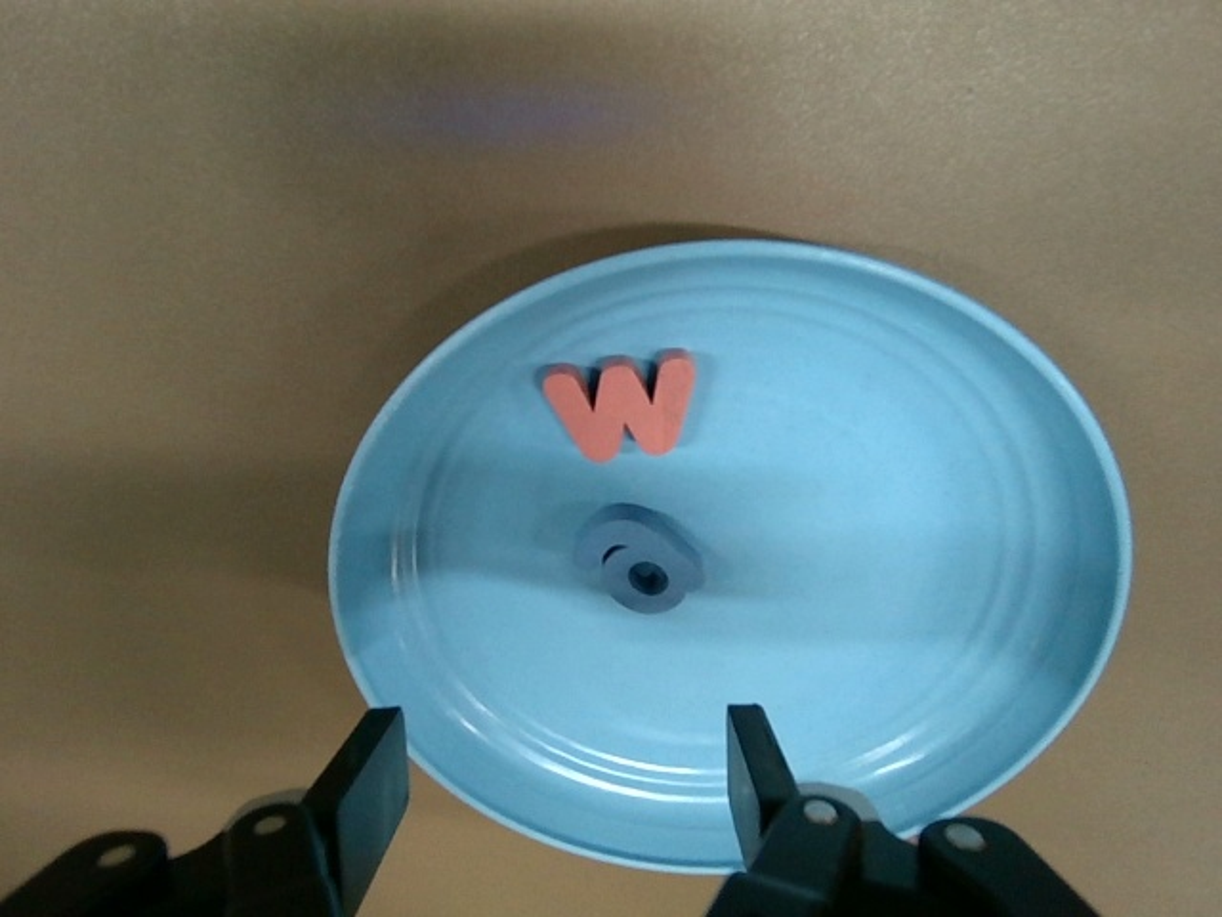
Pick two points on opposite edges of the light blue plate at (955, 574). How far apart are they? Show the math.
True size ≈ 18.9 cm
Edge pixels: (339, 636), (1118, 469)
Size in the image = sqrt((1118 - 339)^2 + (636 - 469)^2) = 797 px
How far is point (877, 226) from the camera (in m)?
0.163
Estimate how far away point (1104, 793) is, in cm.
24.3
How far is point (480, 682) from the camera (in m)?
0.221
